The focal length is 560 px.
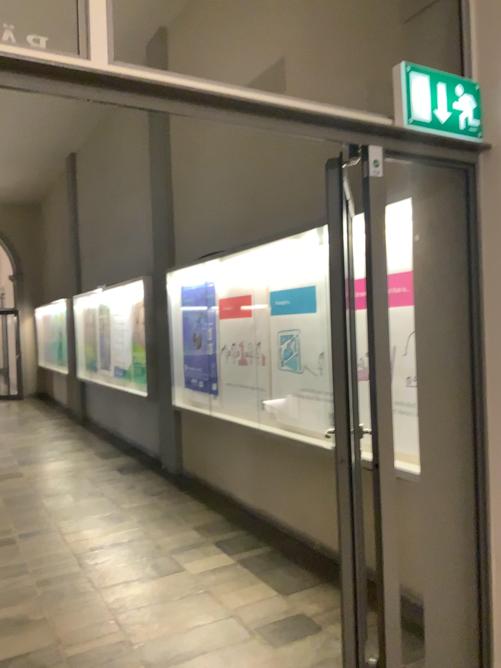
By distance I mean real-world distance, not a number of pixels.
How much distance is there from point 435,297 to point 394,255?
2.66 ft

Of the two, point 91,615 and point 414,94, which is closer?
point 414,94

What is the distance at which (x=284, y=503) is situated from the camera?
4230 millimetres

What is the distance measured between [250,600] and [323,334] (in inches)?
65.4

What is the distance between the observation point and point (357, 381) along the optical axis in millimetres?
2354

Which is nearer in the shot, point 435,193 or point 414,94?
point 414,94

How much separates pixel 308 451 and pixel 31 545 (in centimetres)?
213

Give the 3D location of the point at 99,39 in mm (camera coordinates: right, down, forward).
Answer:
(-355, -679, 1317)

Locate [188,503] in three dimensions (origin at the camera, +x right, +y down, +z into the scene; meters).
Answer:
(-0.55, 1.58, 4.98)

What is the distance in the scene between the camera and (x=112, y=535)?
4234mm

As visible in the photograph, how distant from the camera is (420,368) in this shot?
2.24 meters

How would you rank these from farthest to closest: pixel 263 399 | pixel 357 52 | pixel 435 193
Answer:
1. pixel 263 399
2. pixel 357 52
3. pixel 435 193

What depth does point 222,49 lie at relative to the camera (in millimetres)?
4965

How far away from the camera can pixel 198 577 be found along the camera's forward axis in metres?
3.49

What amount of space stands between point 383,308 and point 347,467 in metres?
0.57

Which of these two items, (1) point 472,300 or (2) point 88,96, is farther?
(1) point 472,300

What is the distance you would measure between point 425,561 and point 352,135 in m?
1.66

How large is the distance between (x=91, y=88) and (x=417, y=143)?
3.45ft

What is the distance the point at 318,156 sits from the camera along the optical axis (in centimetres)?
380

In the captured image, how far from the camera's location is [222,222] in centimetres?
491

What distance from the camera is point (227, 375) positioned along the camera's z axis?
4922 millimetres

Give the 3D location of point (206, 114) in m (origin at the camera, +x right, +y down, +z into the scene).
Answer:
(-0.11, -0.56, 1.48)

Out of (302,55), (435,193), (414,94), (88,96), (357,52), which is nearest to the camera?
(88,96)
